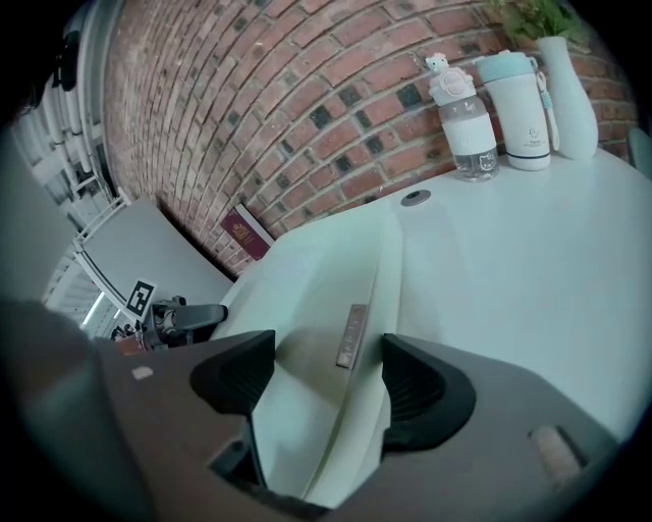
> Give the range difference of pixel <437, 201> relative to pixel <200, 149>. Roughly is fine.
-163 millimeters
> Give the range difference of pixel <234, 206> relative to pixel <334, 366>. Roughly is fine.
406 millimeters
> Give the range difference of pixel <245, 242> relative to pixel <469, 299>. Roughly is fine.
479 millimeters
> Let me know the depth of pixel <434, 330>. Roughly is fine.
106 millimeters
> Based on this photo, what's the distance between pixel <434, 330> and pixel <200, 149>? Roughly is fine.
733 millimeters
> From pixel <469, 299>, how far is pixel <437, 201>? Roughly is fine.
174 millimeters
